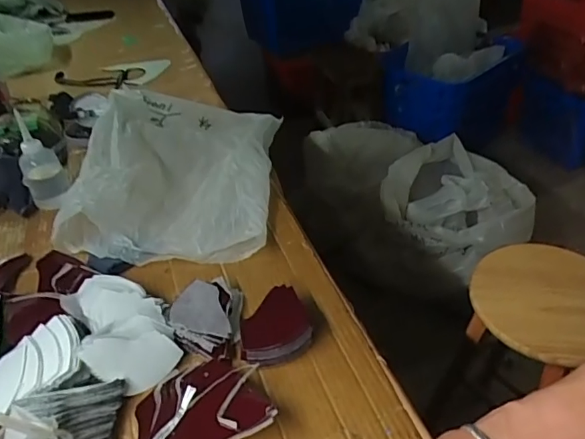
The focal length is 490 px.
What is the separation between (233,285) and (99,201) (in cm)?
23.4

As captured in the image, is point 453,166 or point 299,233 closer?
point 299,233

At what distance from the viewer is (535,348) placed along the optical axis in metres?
0.794

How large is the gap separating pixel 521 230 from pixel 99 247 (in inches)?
51.58

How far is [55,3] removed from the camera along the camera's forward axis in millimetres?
1974

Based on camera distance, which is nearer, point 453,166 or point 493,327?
point 493,327

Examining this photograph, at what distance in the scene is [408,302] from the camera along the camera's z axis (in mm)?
1466

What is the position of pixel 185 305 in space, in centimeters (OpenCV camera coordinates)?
(-13.6, 11.0, 63.5)

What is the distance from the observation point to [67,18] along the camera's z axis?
194.2 cm

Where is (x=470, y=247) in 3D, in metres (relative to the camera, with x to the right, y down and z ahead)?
(0.566, 0.088, 1.538)

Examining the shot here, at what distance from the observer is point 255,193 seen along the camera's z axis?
83.3 cm

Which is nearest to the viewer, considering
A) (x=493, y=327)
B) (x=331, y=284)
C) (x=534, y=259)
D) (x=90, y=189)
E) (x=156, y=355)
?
(x=156, y=355)

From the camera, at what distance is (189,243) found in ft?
2.513

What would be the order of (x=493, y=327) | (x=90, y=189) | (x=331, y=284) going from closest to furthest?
1. (x=331, y=284)
2. (x=90, y=189)
3. (x=493, y=327)

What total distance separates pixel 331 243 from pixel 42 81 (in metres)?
0.969

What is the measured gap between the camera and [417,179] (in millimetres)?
1745

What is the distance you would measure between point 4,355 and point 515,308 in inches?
30.78

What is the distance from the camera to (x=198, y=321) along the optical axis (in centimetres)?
61.7

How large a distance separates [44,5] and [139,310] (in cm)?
177.3

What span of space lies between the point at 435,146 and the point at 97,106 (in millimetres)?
1249

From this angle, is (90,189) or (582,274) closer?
(90,189)

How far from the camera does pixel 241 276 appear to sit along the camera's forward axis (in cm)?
71.6

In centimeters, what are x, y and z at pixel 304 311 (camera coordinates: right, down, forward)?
(1.6, 11.8, 62.8)
